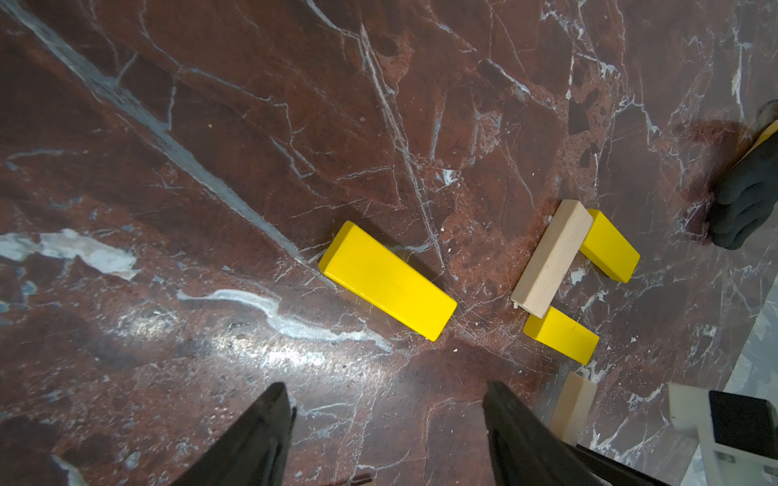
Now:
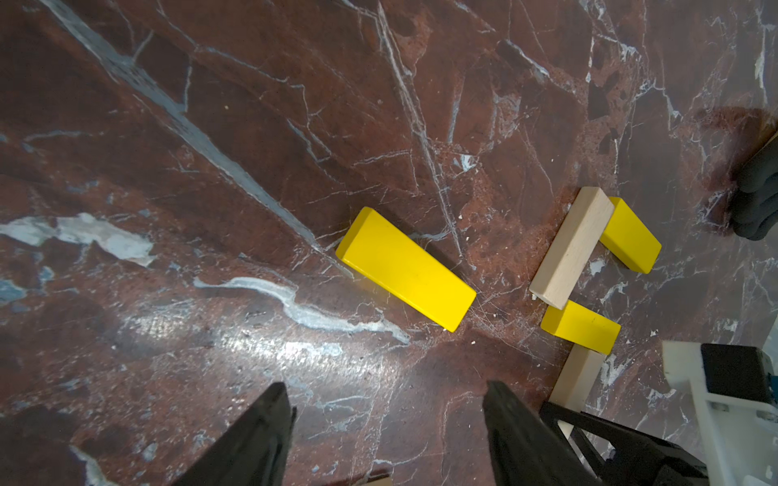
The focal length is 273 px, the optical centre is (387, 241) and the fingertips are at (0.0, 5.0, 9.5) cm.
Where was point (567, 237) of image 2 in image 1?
[547, 248]
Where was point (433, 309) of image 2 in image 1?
[415, 320]
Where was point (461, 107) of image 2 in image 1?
[443, 124]
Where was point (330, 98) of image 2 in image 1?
[313, 116]
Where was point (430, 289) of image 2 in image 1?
[412, 300]
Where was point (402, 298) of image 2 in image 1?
[384, 309]
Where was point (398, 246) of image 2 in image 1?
[379, 259]
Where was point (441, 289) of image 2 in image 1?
[423, 300]
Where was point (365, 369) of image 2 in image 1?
[348, 377]
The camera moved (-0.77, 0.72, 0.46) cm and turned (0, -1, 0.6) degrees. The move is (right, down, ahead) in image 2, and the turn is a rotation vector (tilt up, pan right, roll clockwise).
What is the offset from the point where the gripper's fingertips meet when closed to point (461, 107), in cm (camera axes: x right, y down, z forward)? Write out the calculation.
In image 1: (443, 124)
Lens distortion: small
Corrected for the turn = (443, 124) rotated by (0, 1, -0.6) degrees = (447, 123)
Parallax in y = 123 − 107 = 16 px
Pixels from centre = 123 − 241 = -118 px
Depth = (focal length × move down − pixels from centre × move ahead) ÷ parallax = (273 × 0.72 − (-118) × 0.46) ÷ 16 = (196.56 − (-54.28)) ÷ 16 = 250.84 ÷ 16 = 15.7 cm
Right of the camera ≈ 4.3 cm
Down from the camera ≈ -7.2 cm
From the fingertips = (right, down, depth) − fingertips = (4.3, -7.2, 15.7) − (0.0, 5.0, 9.5) = (4.3, -12.2, 6.2) cm
Between the fingers? no
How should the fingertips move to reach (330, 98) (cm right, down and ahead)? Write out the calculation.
In image 1: (313, 116)
Lens distortion: small
Corrected for the turn = (313, 116) rotated by (0, 1, -0.6) degrees = (317, 117)
Parallax in y = 117 − 98 = 19 px
Pixels from centre = 117 − 241 = -124 px
Depth = (focal length × move down − pixels from centre × move ahead) ÷ parallax = (273 × 0.72 − (-124) × 0.46) ÷ 19 = (196.56 − (-57.04)) ÷ 19 = 253.6 ÷ 19 = 13.3 cm
Right of the camera ≈ -2.8 cm
Down from the camera ≈ -6.6 cm
From the fingertips = (right, down, depth) − fingertips = (-2.8, -6.6, 13.3) − (0.0, 5.0, 9.5) = (-2.8, -11.6, 3.8) cm
Between the fingers? no
